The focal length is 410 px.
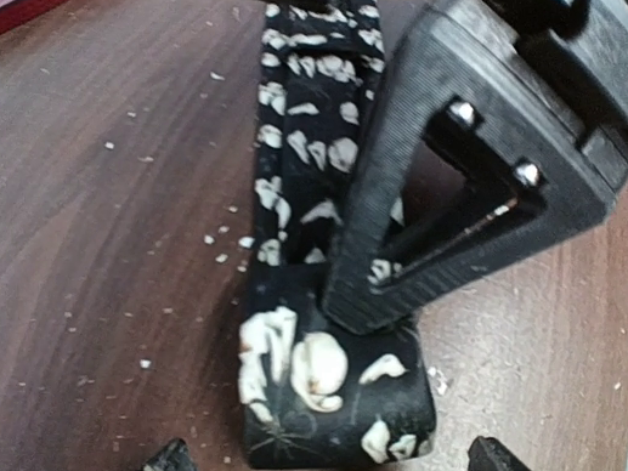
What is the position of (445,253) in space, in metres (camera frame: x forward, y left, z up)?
(0.102, -0.034, -0.004)

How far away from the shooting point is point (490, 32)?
75mm

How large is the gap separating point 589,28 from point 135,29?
257 mm

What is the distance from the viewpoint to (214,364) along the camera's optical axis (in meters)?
0.14

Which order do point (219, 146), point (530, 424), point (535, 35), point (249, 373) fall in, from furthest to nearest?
point (219, 146), point (530, 424), point (249, 373), point (535, 35)

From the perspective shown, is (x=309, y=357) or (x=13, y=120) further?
(x=13, y=120)

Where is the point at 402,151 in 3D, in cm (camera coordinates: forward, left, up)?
(8.9, -2.0, 1.9)

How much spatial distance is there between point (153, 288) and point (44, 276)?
0.06 meters

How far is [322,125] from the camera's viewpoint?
0.17 m

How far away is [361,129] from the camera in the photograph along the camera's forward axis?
0.574ft

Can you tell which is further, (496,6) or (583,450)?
(583,450)

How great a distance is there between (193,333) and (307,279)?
55mm

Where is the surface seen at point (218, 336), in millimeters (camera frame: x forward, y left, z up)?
(142, 35, -36)

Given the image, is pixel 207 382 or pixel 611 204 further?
pixel 207 382

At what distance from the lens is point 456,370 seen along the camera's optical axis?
5.43 inches

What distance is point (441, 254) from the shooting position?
102mm

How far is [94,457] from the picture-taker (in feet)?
0.39

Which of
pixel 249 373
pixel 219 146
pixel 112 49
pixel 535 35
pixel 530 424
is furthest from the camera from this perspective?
pixel 112 49

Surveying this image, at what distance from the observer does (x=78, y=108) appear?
0.20m

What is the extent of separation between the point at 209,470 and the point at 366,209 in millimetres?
101

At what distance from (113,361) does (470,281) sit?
127mm

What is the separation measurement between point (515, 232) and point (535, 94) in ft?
0.11

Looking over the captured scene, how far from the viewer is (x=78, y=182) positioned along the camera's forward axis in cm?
17.2
